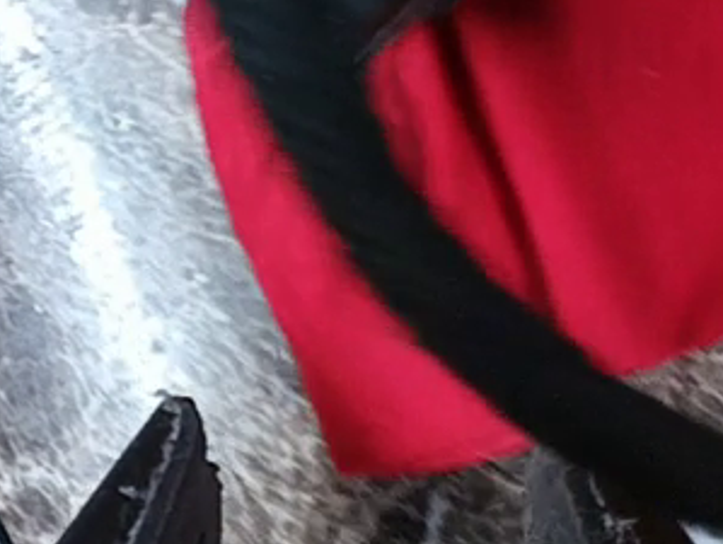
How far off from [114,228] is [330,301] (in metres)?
0.04

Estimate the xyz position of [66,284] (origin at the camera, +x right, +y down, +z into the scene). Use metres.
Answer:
(-0.048, 0.003, 0.131)

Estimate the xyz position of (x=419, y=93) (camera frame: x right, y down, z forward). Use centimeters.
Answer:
(0.8, -2.5, 11.5)

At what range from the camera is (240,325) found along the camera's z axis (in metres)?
0.13

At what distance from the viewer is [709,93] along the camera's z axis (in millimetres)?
116

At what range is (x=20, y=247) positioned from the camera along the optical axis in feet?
0.43

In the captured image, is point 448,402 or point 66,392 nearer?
point 448,402

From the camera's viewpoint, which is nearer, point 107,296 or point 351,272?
point 351,272

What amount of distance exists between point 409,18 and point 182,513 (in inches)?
2.43

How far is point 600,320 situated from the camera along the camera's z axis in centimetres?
12.5

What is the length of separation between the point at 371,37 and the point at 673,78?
1.96 inches

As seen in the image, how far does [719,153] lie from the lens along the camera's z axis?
119 millimetres

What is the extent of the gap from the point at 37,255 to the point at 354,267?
0.185 ft

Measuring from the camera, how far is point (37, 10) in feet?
0.42

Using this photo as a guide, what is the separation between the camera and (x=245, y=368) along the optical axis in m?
0.13

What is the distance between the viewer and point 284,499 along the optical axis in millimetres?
133

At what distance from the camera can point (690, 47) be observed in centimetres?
11.3

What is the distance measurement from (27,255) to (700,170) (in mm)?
109

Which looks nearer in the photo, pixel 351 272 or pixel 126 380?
pixel 351 272

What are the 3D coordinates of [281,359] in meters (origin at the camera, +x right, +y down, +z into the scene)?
(-0.013, 0.014, 0.131)
